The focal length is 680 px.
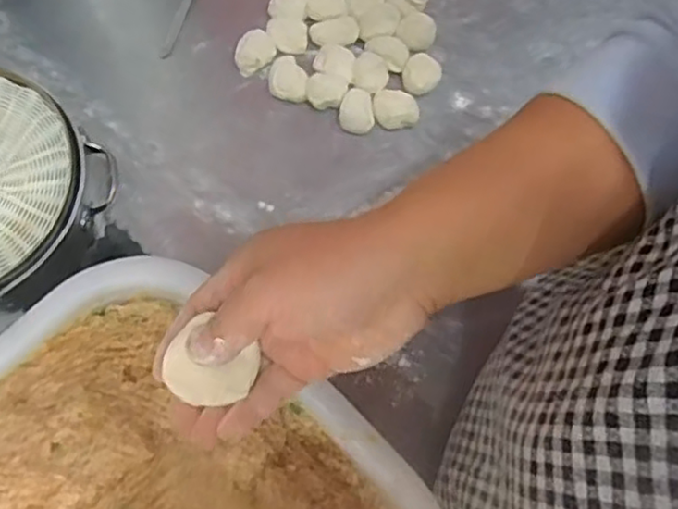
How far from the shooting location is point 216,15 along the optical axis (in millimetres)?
594

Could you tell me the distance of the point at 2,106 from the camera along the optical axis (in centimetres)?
50.4

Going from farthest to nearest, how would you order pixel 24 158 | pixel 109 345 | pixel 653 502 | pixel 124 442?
pixel 24 158
pixel 109 345
pixel 124 442
pixel 653 502

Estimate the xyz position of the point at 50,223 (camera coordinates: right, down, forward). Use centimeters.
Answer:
(-21.9, -2.3, 49.0)

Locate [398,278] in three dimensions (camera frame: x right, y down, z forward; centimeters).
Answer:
(2.5, 1.0, 30.1)

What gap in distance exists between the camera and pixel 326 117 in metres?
0.580

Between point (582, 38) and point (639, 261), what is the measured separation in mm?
395

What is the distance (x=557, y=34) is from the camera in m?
0.621

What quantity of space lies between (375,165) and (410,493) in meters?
0.278

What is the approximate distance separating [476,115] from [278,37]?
18.6 centimetres

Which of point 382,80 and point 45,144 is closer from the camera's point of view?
point 45,144

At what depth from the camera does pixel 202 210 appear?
1.828 ft

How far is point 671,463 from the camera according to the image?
229mm

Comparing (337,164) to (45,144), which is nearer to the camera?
(45,144)

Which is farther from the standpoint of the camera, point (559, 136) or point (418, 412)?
point (418, 412)

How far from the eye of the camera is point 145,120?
0.575 metres

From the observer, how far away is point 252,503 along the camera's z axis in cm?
37.7

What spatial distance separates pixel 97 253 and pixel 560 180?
0.367 meters

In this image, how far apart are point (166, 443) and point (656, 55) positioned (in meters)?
0.315

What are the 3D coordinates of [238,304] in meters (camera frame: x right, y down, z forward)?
(-0.046, 0.022, 0.304)

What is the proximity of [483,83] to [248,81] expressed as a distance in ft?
0.675

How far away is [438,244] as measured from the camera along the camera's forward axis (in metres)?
0.302

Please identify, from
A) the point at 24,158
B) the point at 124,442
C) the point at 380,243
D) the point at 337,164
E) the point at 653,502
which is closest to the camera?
the point at 653,502
